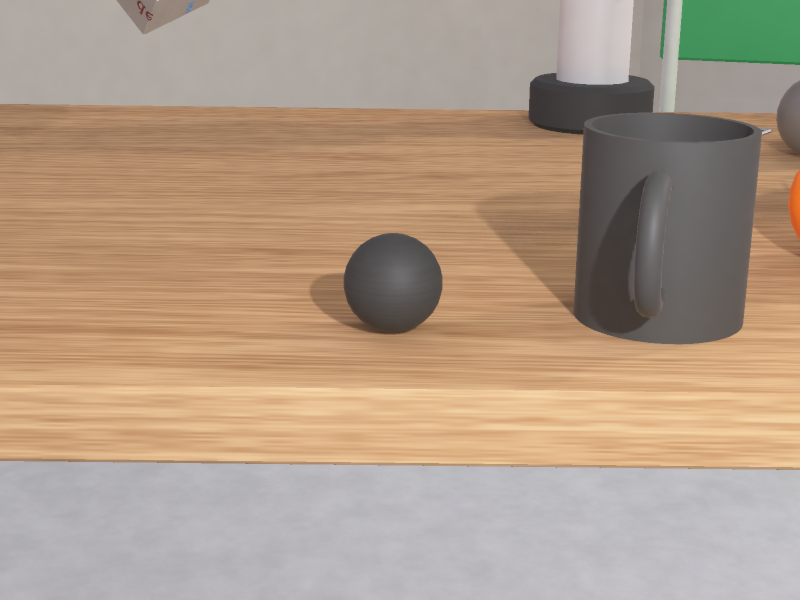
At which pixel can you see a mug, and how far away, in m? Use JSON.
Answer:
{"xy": [693, 231], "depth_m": 0.491}

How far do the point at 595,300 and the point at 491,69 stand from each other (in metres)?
4.205

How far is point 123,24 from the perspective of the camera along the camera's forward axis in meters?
3.907

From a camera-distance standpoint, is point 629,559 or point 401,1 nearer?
point 629,559

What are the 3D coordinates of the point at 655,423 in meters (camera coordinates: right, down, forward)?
(0.092, 0.044, 0.458)

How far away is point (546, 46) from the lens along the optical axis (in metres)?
4.725

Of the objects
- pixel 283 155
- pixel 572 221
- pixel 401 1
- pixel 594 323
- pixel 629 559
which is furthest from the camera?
pixel 401 1

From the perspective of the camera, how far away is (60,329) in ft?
1.684

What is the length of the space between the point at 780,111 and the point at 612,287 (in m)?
0.407

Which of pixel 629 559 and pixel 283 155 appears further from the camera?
pixel 629 559

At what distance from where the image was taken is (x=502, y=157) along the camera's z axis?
859mm

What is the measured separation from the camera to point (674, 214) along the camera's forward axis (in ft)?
1.605

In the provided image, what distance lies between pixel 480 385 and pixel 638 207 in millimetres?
97

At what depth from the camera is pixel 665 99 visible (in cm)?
238.7

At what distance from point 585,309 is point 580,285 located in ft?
0.034

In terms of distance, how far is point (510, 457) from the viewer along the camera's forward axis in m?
0.462

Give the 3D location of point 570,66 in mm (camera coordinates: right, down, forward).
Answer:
(127, -174, 953)

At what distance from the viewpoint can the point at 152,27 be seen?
56.4 centimetres
